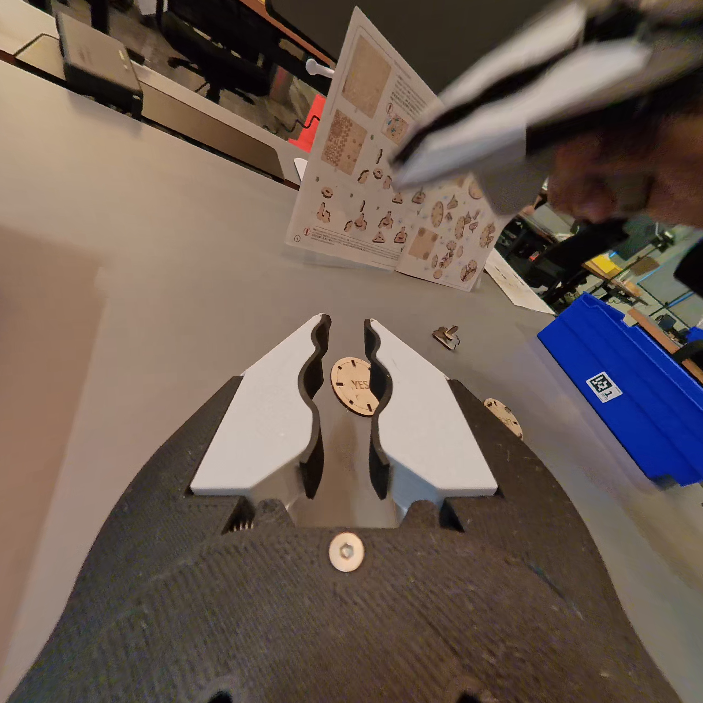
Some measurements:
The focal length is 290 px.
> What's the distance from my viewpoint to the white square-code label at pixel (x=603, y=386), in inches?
About 18.4 inches.
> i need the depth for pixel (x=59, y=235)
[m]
That's 0.181 meters.
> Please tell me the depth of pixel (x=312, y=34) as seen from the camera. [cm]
Around 24.5 centimeters.
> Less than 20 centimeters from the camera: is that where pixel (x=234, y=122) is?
No.
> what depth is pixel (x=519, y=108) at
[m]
Roughly 0.125 meters from the viewpoint.
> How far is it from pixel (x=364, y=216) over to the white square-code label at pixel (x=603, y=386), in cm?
My estimate is 45.8 centimeters.
